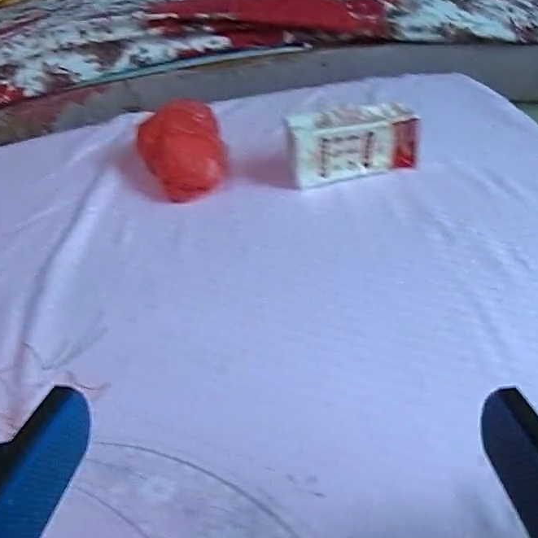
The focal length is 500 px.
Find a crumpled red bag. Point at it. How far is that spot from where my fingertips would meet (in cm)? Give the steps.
Where the fingertips would meet: at (279, 382), depth ≈ 13.1 cm
Crumpled red bag: at (181, 150), depth ≈ 39.7 cm
Forward = object depth - fingertip depth = 39.7 - 13.1 = 26.6 cm
Right of the fingertips ≈ -8.1 cm
Down from the fingertips ≈ -11.8 cm
Straight-line distance = √(forward² + right² + down²) = √(26.6² + (-8.1)² + (-11.8)²) = 30.2 cm
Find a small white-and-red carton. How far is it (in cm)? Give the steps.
Position in the image: (354, 145)
Edges: (349, 107), (360, 176)
Apparent size = √((360 - 349)² + (176 - 107)²) = 70 px
Real size ≈ 5.8 cm
Distance from the camera = focal length × real size / apparent size = 500 × 5.8 / 70 = 41.4 cm
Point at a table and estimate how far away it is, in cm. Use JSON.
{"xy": [295, 334], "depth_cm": 29.0}
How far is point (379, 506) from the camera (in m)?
0.204
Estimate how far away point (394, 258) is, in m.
0.333
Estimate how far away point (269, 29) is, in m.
0.593
